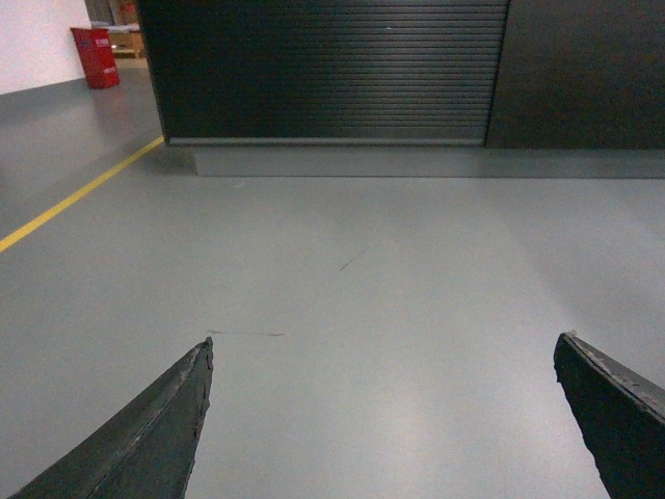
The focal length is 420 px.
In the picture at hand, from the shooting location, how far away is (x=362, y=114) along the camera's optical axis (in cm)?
162.3

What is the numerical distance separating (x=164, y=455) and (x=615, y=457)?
0.085 metres

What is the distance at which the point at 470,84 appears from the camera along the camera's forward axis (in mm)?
1550

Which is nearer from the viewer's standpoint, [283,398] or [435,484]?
[435,484]

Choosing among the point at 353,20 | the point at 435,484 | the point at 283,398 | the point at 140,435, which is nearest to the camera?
the point at 140,435

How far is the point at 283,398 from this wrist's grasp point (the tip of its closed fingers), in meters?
0.778

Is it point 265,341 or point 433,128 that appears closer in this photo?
point 265,341

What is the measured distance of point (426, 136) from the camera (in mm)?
1650

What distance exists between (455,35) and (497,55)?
16.7 cm

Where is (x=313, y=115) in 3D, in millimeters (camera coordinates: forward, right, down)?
(1635, -110, -557)

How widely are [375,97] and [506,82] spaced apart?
47.9 cm

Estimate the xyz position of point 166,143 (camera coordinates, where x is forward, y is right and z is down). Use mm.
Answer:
(1719, -718, -471)

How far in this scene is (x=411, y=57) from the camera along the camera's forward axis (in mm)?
1516

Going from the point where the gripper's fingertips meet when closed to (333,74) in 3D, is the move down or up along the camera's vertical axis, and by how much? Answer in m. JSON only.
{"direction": "up", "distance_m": 0.709}

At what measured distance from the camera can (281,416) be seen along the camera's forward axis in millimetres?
791

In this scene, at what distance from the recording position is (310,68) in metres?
1.551

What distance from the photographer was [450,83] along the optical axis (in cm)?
155.2

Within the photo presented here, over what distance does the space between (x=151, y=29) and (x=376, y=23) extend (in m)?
0.819

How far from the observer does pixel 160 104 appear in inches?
64.67

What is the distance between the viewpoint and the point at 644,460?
0.237 ft

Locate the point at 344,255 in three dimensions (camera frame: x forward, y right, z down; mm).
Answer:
(1289, 9, -10)

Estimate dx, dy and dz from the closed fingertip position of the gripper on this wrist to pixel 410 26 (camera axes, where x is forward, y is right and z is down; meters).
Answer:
(1.365, 0.234, -0.837)

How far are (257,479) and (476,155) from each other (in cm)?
149.5

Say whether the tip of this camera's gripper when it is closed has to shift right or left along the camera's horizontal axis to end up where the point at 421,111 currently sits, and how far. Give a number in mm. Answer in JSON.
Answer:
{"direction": "right", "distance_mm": 297}

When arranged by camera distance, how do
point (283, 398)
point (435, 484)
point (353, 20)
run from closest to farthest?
point (435, 484) < point (283, 398) < point (353, 20)

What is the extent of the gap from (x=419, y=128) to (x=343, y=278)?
78.1 cm

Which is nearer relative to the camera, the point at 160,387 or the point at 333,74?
the point at 160,387
